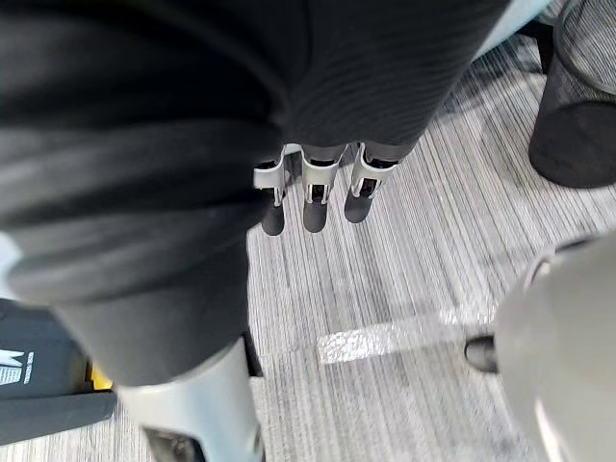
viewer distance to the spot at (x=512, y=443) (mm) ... 439
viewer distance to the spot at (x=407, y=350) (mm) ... 530
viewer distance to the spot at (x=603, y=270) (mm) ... 123
